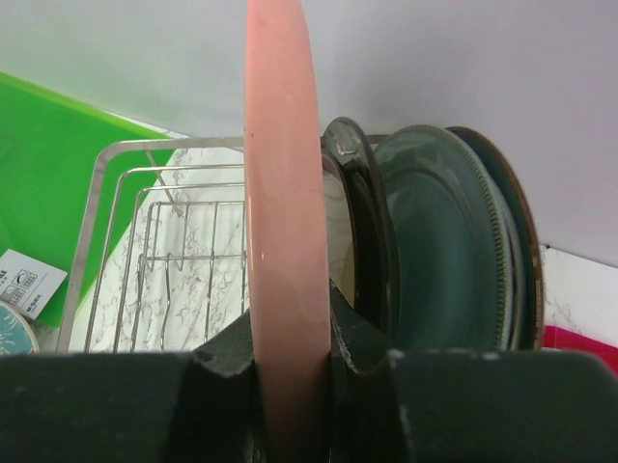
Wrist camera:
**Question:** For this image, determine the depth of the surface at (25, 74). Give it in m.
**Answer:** 0.470

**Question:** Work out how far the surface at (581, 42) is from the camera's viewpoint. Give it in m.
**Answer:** 0.216

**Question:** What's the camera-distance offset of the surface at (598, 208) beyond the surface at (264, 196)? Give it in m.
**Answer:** 0.262

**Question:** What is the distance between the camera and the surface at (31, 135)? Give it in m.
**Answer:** 0.454

